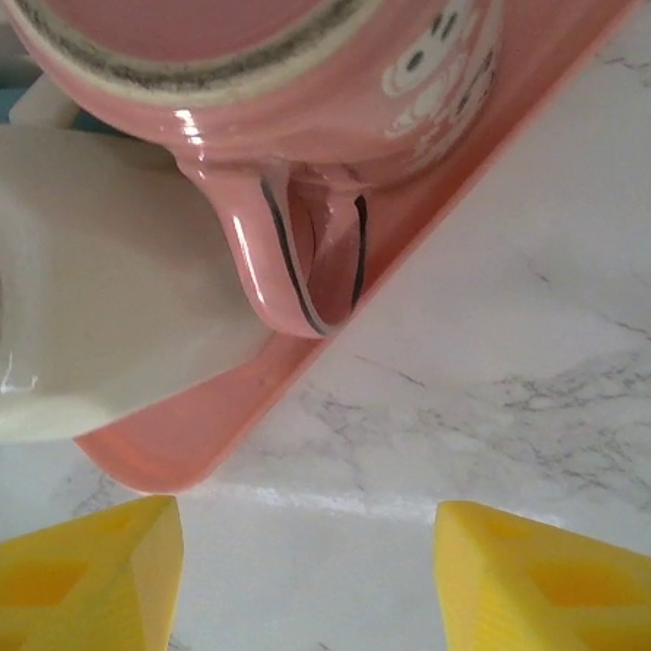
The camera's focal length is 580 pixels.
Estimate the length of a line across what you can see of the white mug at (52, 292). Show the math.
Physical size: about 6.8 cm
Edge pixels: (48, 129), (57, 439)
Size in the image = sqrt((57 - 48)^2 + (439 - 129)^2) = 310 px
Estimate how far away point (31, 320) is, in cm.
11.0
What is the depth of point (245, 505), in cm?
22.2
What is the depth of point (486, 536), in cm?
7.6
